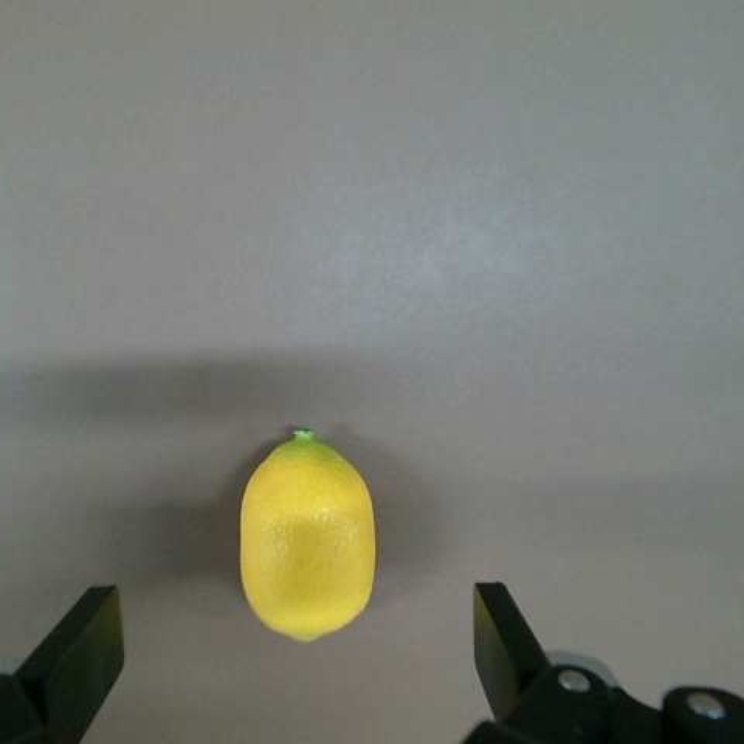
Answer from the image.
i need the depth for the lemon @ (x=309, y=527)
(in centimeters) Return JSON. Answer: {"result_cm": 23.8}
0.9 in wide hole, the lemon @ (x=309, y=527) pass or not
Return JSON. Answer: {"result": false}
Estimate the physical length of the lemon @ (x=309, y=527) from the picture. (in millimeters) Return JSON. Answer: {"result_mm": 91}
